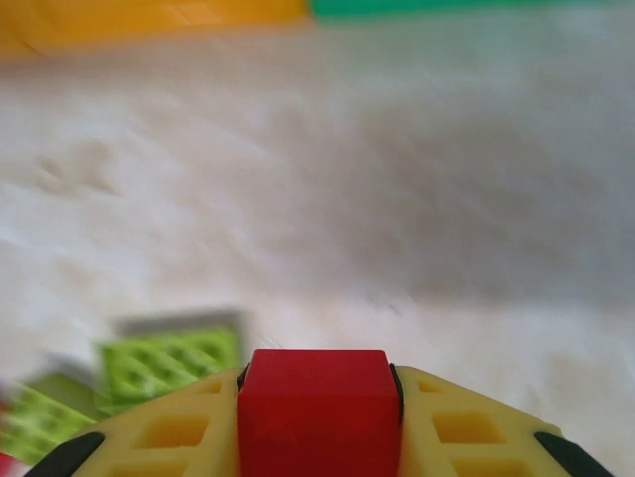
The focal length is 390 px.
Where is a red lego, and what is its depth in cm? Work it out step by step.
Pixel: (317, 422)
Endpoints: (237, 412), (401, 412)
Size in pixels = 401 − 237 = 164 px
Physical size ≈ 3.0 cm
Depth = focal length × physical size / size in pixels = 390 × 3.0 / 164 = 7.1 cm
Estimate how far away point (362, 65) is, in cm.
17.6
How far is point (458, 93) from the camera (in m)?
0.171
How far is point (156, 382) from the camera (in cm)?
17.5
